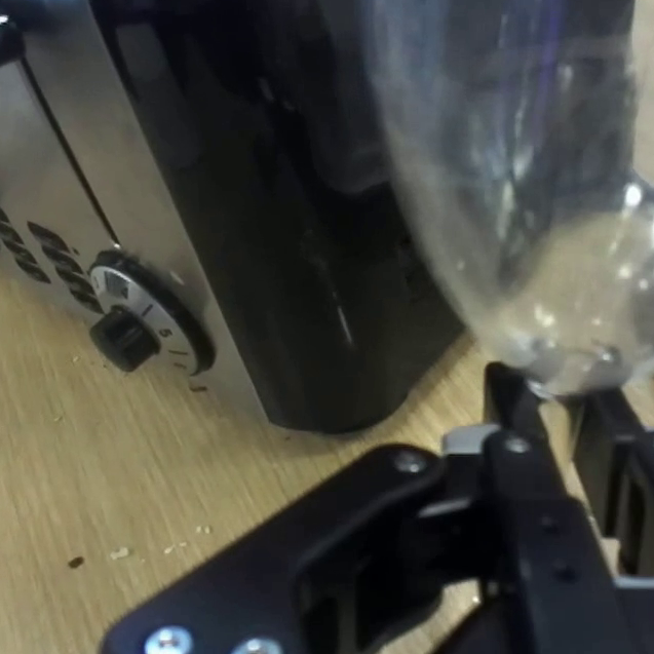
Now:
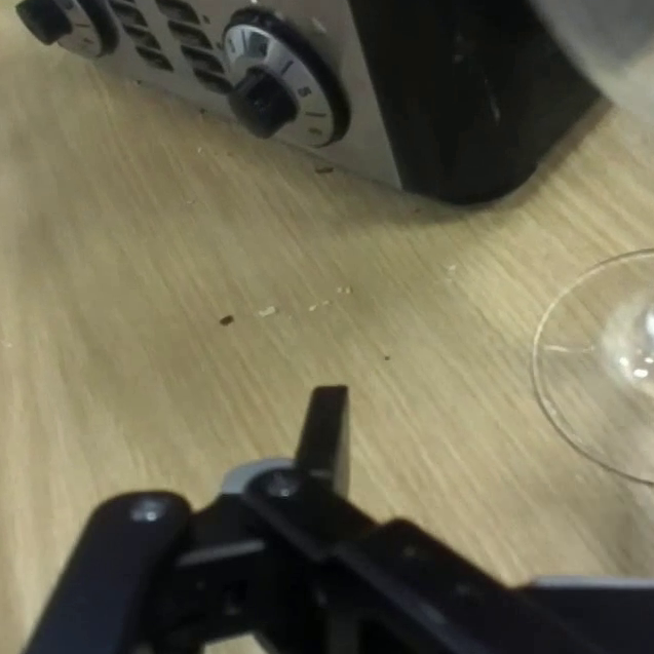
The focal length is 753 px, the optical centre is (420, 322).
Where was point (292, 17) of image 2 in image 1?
[153, 266]
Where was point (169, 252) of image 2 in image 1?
[27, 476]
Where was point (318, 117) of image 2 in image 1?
[181, 355]
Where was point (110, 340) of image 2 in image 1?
out of view
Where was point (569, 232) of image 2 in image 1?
hidden
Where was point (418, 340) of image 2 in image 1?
hidden
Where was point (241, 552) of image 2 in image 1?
on the gripper
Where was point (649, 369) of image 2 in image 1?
hidden
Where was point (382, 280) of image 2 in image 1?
[244, 519]
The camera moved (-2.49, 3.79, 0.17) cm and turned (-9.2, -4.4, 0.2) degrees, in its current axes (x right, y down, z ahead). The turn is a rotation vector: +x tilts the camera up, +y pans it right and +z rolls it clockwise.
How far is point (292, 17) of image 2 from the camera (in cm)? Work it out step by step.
In image 1: (153, 266)
Lens distortion: small
Corrected for the turn = (153, 266) rotated by (9.2, 4.4, -0.2) degrees = (210, 146)
Parallax in y = 146 - 17 = 129 px
Pixels from centre = 146 - 322 = -176 px
Depth = (focal length · move down - pixels from centre · move ahead) / parallax = (753 · 3.79 - (-176) · 0.17) / 129 = (2853.87 - (-29.92)) / 129 = 2883.79 / 129 = 22.4 cm
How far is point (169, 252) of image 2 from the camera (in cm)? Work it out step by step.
In image 1: (27, 476)
Lens distortion: small
Corrected for the turn = (27, 476) rotated by (9.2, 4.4, -0.2) degrees = (105, 351)
Parallax in y = 351 - 252 = 99 px
Pixels from centre = 351 - 322 = 29 px
Depth = (focal length · move down - pixels from centre · move ahead) / parallax = (753 · 3.79 - 29 · 0.17) / 99 = (2853.87 - 4.93) / 99 = 2848.94 / 99 = 28.8 cm
